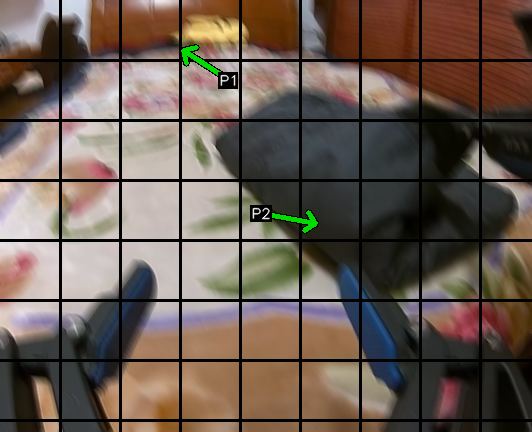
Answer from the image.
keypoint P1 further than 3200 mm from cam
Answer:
no
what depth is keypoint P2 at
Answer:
The camera depth at keypoint P2 is 240 mm.
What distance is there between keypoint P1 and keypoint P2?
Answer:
A straight line from keypoint P1 to keypoint P2 would be 1468 mm long.
